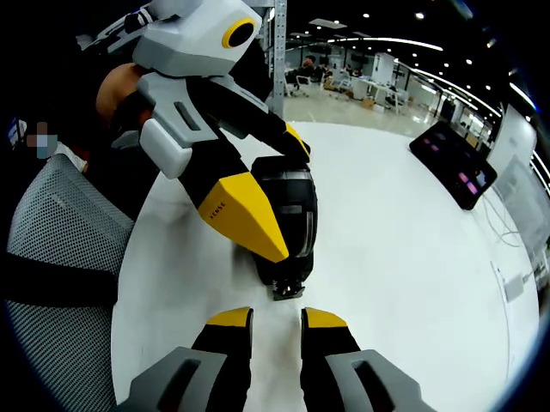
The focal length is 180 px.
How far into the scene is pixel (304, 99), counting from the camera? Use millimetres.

2901 millimetres

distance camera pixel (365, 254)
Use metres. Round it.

0.17 metres

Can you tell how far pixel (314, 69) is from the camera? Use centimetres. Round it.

337 centimetres

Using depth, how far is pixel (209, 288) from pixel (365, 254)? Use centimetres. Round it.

16 centimetres

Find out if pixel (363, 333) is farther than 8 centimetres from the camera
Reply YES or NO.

YES

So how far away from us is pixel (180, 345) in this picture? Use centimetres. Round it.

12 centimetres

